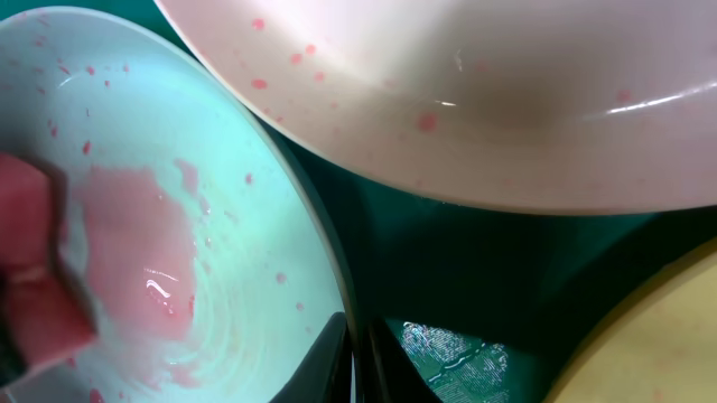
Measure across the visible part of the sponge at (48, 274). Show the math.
True span ~ 7.7 cm
Opposite edges: (48, 178), (48, 366)
Span in pixels = 366 - 178 = 188 px
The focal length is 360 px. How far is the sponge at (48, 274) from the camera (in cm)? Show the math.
Depth = focal length * true span / span in pixels = 360 * 7.7 / 188 = 14.7 cm
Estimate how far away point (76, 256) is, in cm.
14.7
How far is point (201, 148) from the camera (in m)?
0.111
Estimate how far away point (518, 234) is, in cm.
8.9
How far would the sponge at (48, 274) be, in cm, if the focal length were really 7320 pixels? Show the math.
Depth = focal length * true span / span in pixels = 7320 * 7.7 / 188 = 299.8 cm
